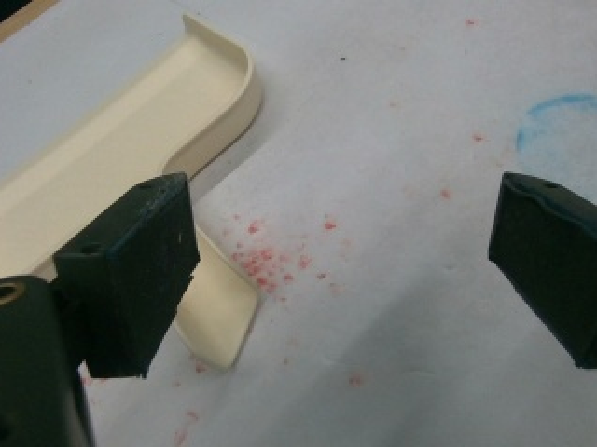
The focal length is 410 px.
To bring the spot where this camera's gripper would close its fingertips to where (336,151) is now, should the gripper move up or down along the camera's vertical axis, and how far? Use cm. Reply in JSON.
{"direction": "up", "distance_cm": 2.7}

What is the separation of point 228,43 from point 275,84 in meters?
0.031

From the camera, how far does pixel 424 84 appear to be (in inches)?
7.10

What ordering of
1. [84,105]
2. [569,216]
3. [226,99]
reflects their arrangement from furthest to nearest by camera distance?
[84,105], [226,99], [569,216]

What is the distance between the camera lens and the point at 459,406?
11.6cm

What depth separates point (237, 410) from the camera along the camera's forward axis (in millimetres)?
136

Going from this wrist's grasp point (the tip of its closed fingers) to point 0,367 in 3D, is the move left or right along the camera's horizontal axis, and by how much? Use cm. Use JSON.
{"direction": "left", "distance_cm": 5.1}

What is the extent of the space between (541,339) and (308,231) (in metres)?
0.088

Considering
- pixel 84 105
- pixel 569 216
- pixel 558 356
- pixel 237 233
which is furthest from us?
pixel 84 105

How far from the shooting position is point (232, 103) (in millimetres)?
183

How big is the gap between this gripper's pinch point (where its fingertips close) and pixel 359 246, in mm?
48

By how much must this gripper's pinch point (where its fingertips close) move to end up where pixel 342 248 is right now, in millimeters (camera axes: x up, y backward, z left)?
(-14, -46, -5)

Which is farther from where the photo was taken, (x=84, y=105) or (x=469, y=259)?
(x=84, y=105)

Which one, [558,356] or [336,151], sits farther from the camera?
[336,151]

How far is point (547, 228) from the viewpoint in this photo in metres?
0.079

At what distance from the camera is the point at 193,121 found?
215 mm

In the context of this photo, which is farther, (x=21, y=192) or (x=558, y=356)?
(x=21, y=192)

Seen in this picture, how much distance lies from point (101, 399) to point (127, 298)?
10.4cm

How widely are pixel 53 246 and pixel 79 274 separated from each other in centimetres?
15.2

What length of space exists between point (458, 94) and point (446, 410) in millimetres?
127

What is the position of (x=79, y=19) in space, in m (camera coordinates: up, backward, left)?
(0.157, -0.320, 0.168)

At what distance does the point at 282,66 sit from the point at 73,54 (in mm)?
173

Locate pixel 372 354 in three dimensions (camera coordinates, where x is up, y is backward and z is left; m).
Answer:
(-0.043, -0.131, -0.024)

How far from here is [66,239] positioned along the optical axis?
0.199 m

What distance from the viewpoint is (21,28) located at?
0.343 metres

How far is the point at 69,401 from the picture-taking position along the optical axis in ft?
0.170

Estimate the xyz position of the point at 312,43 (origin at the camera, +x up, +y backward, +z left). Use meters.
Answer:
(0.098, -0.219, -0.008)
